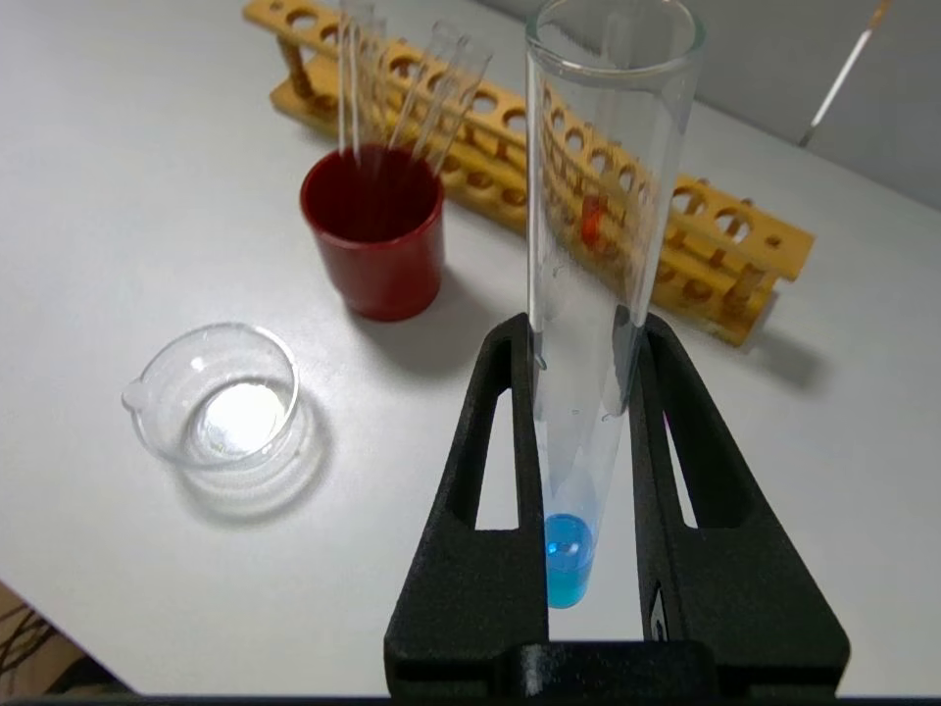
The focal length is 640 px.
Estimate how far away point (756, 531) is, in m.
0.092
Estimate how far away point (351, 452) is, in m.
0.381
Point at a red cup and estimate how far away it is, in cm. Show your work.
Position in the image: (370, 202)
Endpoints: (371, 145), (374, 319)
Apparent size = √((374 - 371)² + (319 - 145)²) = 174 px
Physical size ≈ 10.6 cm
Distance = focal length · physical size / apparent size = 640 · 10.6 / 174 = 39.0 cm
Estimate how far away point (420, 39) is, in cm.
57.3
